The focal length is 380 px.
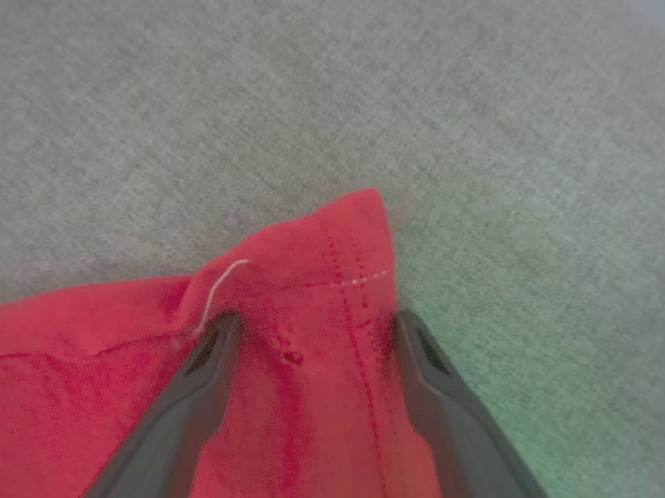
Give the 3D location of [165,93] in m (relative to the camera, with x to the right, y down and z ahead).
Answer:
(-0.050, -0.047, 0.111)

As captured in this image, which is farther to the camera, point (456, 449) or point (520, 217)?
point (520, 217)

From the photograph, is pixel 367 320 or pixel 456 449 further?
pixel 367 320

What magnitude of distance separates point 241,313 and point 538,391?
89 millimetres

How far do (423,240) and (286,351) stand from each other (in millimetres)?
51

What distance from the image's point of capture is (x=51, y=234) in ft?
0.35

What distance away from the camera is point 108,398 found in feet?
0.33

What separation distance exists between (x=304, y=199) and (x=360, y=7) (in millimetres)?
64

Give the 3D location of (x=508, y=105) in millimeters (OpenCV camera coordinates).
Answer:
(54, -44, 121)

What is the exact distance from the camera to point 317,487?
0.10 metres

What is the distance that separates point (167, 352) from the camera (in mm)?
103

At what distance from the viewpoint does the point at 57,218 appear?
0.11 metres

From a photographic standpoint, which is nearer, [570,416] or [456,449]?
[456,449]

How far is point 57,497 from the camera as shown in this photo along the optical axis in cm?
9.7

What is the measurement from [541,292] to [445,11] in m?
0.09

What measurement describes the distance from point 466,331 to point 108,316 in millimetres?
101

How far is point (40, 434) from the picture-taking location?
9.9cm

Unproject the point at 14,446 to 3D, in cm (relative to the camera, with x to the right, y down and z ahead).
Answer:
(-9.0, 5.6, 9.8)

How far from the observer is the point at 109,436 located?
0.10m

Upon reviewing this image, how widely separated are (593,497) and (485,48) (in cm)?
13.9

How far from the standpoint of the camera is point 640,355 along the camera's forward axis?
0.12 m
